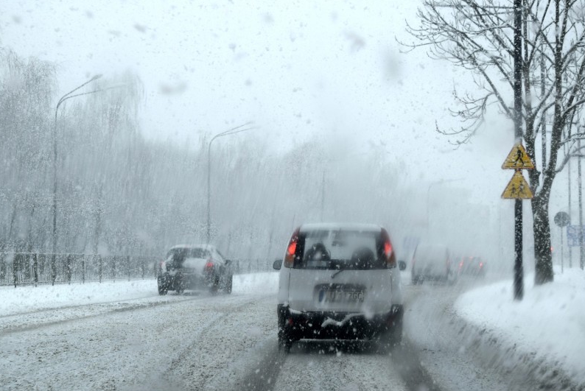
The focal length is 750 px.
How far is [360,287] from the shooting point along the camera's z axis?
9046 millimetres

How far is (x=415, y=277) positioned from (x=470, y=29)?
52.3ft

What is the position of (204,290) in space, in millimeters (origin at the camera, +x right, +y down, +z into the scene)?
(-2686, 2899, 23022)

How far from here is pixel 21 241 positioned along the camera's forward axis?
46816 mm

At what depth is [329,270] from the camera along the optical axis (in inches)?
359

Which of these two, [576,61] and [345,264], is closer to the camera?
[345,264]

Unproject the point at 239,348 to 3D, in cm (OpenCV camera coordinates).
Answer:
(-67, 193, 952)

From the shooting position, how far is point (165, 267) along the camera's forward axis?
2288 cm

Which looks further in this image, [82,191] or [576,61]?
[82,191]

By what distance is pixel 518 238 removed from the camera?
50.4 ft

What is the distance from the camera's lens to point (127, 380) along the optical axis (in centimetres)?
717

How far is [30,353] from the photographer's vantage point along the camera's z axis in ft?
29.1

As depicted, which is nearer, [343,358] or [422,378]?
[422,378]

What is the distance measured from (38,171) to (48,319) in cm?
3527

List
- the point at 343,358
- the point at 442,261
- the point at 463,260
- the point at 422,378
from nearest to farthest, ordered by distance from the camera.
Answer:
1. the point at 422,378
2. the point at 343,358
3. the point at 442,261
4. the point at 463,260

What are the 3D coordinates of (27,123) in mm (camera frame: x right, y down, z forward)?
(-15468, -4216, 44091)

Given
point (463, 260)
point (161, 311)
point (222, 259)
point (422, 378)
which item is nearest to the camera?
point (422, 378)

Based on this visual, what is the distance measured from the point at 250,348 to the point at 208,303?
29.1 ft

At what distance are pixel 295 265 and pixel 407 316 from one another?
6.28m

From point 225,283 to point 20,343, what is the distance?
1488 cm

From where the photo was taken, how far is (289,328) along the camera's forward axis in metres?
9.16

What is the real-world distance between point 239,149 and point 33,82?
103 feet

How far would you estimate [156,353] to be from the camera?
29.5 feet
